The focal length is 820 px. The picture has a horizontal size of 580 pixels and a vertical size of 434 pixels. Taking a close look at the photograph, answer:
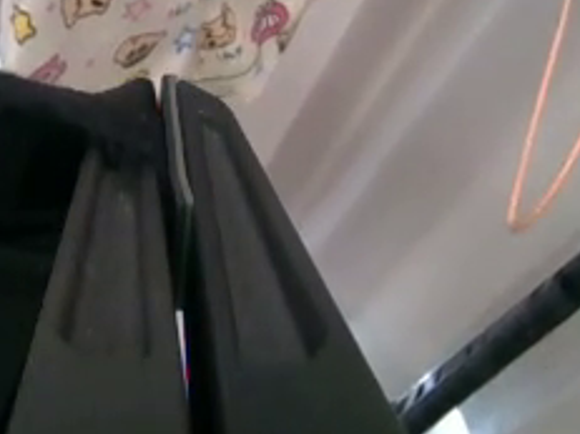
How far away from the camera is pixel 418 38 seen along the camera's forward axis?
3.822ft

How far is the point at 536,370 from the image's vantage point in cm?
134.9

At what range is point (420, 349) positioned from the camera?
1.436 meters

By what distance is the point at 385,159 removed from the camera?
50.76 inches

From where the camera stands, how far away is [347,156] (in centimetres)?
132.2

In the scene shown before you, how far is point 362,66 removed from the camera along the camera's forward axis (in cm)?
122.9

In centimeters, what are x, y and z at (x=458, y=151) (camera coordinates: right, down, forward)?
(22.7, -9.7, 123.0)

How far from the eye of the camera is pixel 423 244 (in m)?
1.337

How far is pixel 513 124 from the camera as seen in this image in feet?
3.843

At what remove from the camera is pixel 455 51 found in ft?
3.770
